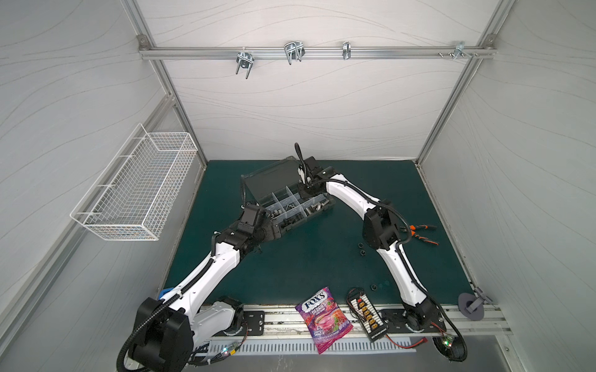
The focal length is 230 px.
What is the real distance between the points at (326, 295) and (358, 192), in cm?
38.8
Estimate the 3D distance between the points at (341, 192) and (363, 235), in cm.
14.1
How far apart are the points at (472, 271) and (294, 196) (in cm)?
79.4
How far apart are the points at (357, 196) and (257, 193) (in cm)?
55.1
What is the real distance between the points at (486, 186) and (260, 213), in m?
0.82
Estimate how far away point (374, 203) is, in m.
0.64
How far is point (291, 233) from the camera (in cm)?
97.2
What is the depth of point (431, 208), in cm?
107.1
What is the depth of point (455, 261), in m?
0.90
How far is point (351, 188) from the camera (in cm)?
70.0
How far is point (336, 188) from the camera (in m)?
0.72
